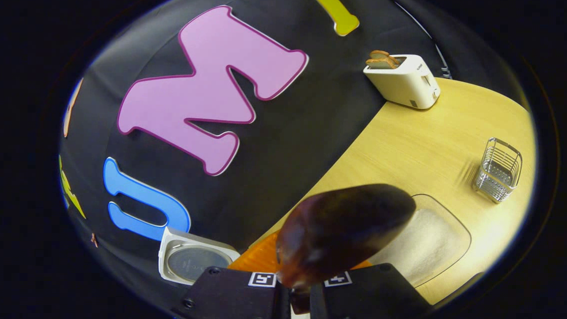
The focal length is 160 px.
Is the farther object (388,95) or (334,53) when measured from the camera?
(388,95)

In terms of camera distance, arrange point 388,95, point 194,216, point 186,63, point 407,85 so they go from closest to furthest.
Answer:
point 186,63, point 407,85, point 194,216, point 388,95

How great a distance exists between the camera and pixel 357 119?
481 millimetres

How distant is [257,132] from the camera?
0.355 metres

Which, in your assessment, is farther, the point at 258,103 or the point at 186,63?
the point at 258,103

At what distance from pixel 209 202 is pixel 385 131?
57.3 cm

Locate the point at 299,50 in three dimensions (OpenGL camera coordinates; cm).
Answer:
(3.0, 27.1, -27.8)

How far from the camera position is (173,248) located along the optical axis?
254mm

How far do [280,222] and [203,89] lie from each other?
567mm

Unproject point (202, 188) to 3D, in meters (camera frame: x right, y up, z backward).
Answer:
(-0.198, -0.078, -0.354)

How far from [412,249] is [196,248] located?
18.39 inches

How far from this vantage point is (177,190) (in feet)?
1.063

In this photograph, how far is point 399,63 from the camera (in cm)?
29.2

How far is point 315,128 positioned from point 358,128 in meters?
0.184

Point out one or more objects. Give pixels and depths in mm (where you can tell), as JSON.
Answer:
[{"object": "table", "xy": [422, 141], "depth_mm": 309}, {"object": "white toaster", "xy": [402, 79], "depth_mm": 284}, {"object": "cooker lid", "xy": [191, 259], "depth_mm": 273}, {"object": "wire chopstick holder", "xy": [498, 169]}]

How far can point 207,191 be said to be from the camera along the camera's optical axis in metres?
0.365

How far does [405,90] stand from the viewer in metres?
0.320

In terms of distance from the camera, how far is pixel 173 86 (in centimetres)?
21.7
